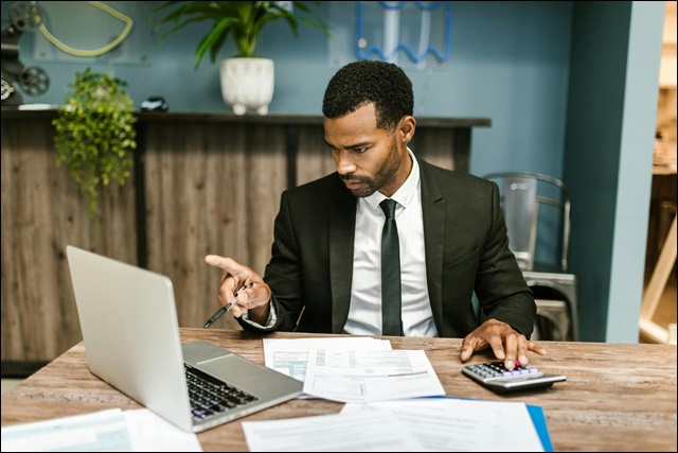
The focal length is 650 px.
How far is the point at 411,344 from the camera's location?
1.35m

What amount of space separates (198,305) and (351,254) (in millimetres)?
1592

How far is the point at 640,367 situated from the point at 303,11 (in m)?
2.62

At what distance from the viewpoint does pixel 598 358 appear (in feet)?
4.23

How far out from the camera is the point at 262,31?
3340 millimetres

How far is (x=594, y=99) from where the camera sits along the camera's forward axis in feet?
9.88

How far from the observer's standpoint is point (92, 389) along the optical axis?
111cm

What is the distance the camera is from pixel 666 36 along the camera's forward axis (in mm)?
3010

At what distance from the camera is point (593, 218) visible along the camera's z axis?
302cm

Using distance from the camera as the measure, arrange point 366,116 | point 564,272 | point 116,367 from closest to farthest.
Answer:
point 116,367, point 366,116, point 564,272

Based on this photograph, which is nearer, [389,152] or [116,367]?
[116,367]

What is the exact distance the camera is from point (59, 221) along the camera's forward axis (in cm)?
303

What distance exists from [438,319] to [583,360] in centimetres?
48

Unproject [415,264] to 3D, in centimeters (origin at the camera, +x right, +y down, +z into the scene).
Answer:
(21, 10, 173)

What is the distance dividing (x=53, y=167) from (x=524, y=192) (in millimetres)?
2279

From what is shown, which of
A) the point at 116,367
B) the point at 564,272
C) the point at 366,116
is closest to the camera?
the point at 116,367

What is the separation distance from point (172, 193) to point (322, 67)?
105cm

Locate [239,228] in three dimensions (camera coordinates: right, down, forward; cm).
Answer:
(-47, 1, 303)

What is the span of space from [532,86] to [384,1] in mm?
896

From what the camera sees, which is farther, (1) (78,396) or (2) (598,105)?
(2) (598,105)

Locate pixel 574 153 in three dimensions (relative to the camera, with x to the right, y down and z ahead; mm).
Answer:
(1200, -372, 3289)

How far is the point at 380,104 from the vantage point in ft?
5.24
